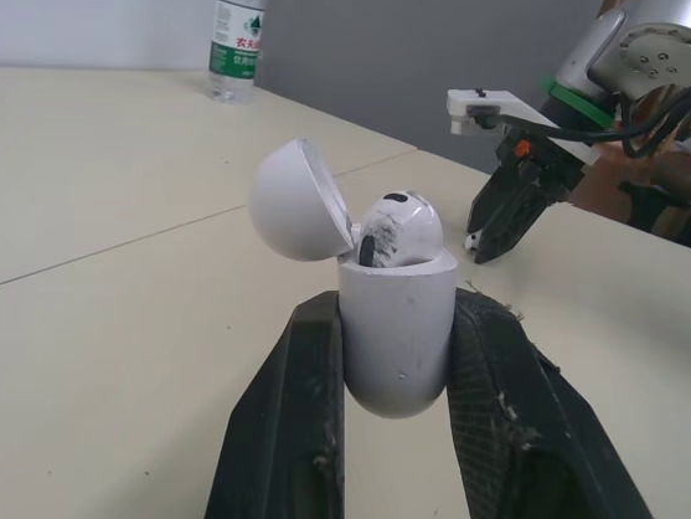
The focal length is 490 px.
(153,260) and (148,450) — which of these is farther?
(153,260)

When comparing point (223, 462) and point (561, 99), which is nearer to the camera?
point (223, 462)

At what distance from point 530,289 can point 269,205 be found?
336 millimetres

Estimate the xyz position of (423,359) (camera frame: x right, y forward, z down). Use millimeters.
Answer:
(13, 79, 16)

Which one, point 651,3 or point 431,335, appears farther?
point 651,3

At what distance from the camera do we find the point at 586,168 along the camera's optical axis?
341 mm

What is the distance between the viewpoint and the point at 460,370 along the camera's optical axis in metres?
0.08

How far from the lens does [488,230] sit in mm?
373

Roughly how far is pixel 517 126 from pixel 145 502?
311mm

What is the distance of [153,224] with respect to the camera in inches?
12.65

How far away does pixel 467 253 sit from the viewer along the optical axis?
0.40 m

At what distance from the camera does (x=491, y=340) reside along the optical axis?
0.234 ft

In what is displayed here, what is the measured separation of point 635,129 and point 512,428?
307mm

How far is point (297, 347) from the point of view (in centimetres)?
7.2

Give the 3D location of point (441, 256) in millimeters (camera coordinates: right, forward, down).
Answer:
(16, 82, -1)

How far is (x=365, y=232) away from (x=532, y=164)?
0.982ft

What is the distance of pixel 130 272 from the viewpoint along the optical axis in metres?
0.27

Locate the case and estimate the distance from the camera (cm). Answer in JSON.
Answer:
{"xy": [397, 327], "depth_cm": 7.7}
